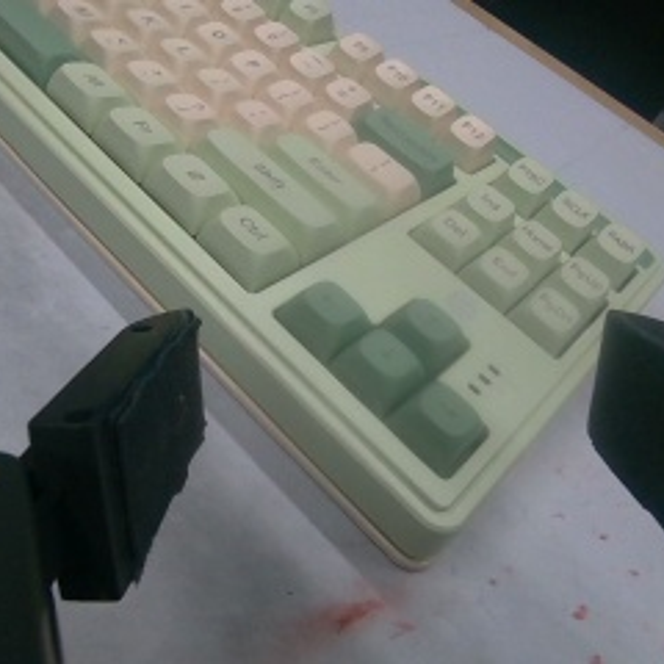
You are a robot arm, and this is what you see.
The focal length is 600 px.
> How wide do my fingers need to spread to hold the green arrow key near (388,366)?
1.6 centimeters
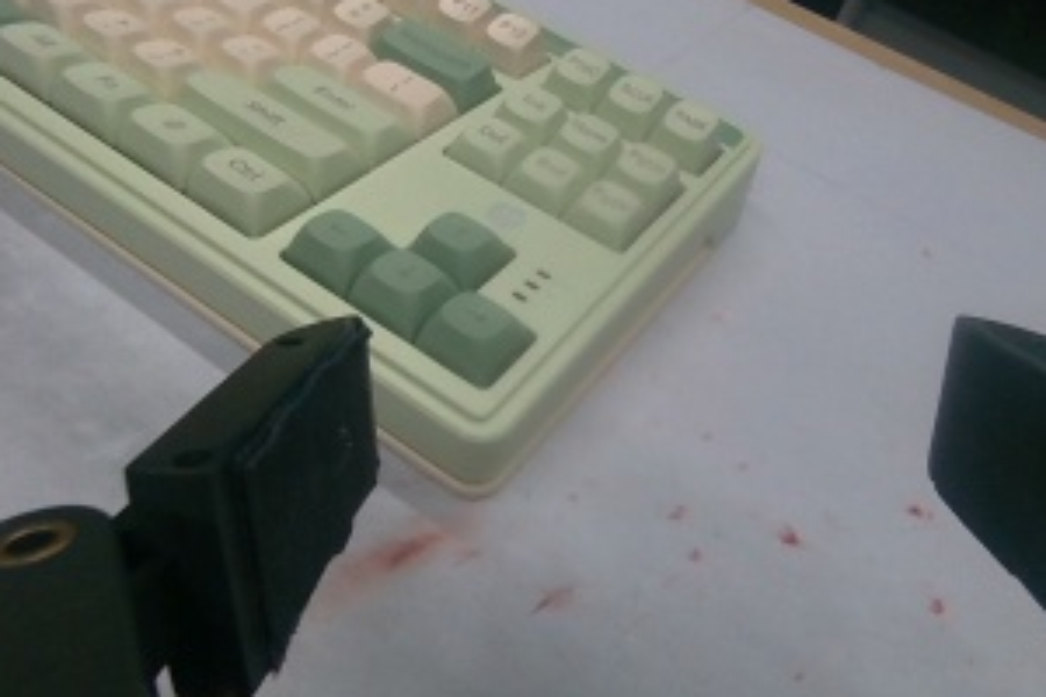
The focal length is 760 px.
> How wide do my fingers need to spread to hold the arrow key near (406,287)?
1.7 centimeters
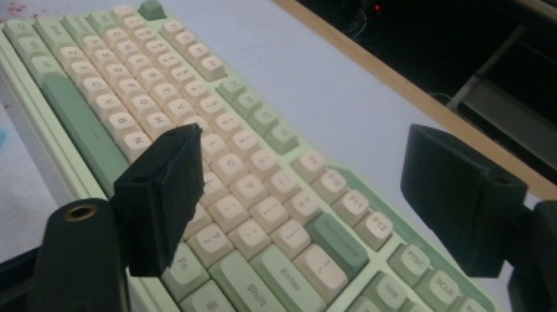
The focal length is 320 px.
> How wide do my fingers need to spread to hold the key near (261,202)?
1.6 centimeters
